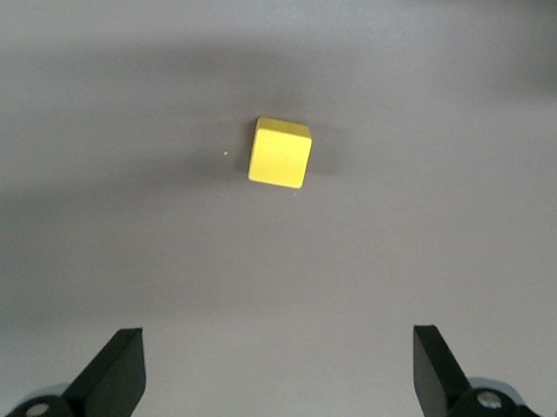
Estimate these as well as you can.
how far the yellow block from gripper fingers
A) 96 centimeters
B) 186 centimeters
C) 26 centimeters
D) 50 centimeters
C
